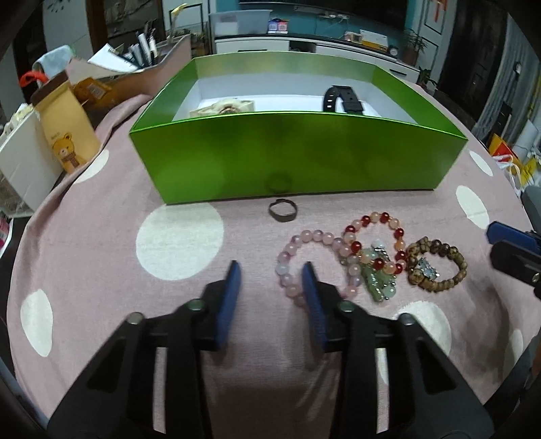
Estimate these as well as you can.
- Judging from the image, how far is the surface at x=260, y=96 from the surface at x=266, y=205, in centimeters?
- Somewhere around 20.1 cm.
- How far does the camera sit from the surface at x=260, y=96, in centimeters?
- Somewhere near 27.0 cm.
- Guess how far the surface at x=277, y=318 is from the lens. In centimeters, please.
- Looks like 11.1 cm.
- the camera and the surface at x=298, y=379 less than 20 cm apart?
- yes
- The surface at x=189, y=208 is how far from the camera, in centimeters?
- Close to 15.5 cm.
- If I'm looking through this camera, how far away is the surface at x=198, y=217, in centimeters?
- 15.1 cm.
